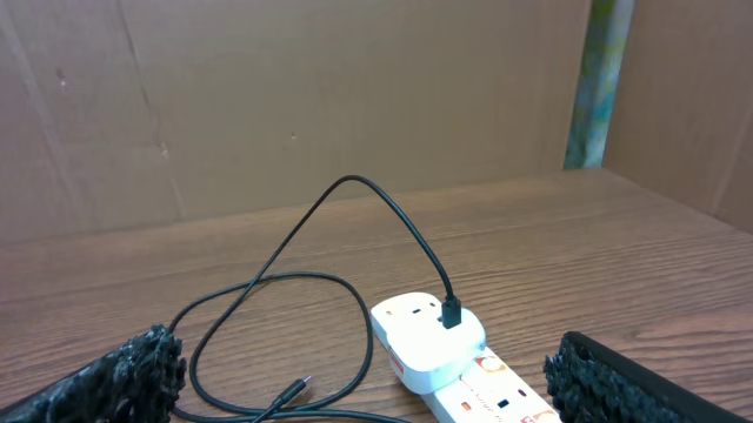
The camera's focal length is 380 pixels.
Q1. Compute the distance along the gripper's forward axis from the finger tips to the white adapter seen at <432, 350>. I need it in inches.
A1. 4.9 inches

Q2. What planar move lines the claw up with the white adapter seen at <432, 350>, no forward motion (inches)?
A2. 1.5 inches to the right and 4.8 inches down

